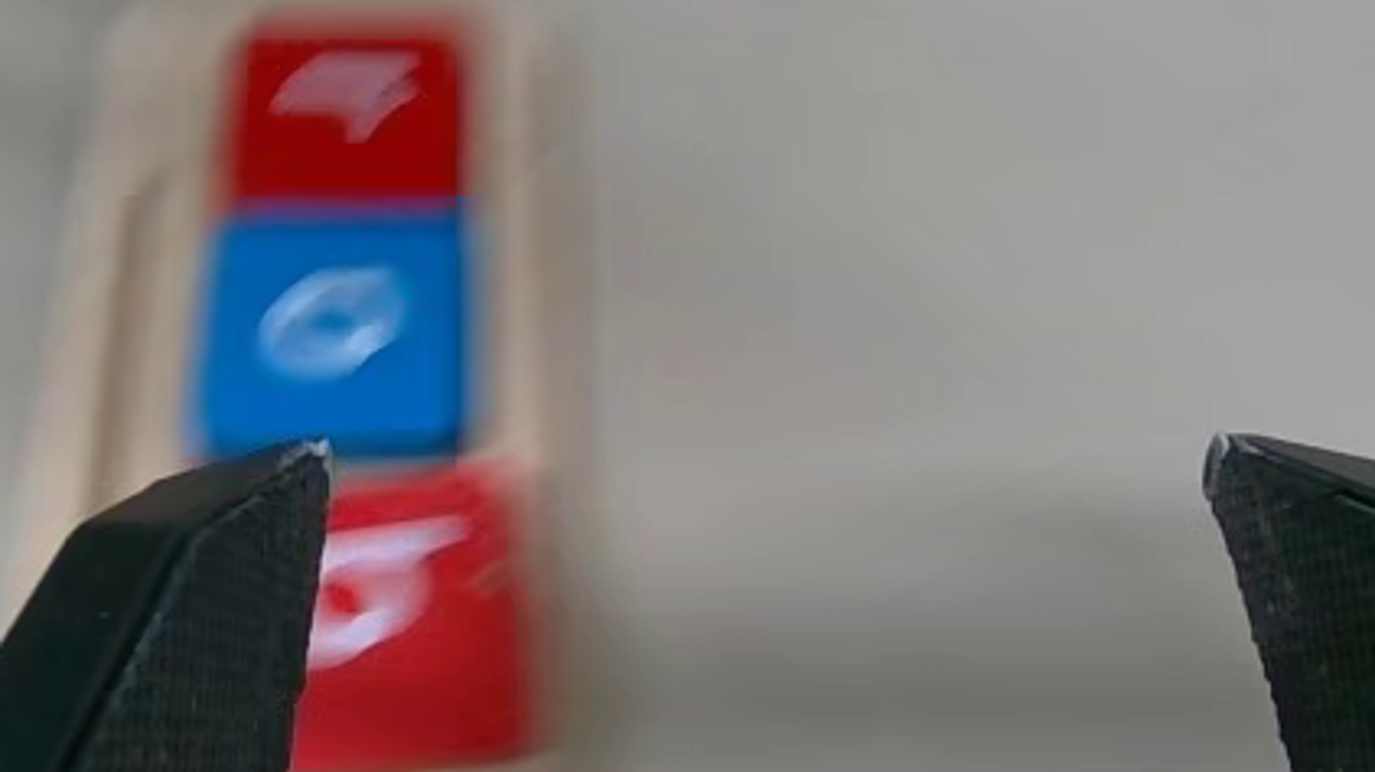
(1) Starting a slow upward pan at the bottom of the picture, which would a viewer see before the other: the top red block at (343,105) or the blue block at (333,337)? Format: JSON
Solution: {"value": "the blue block"}
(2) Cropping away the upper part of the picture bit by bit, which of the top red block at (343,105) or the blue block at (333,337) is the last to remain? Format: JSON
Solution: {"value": "the blue block"}
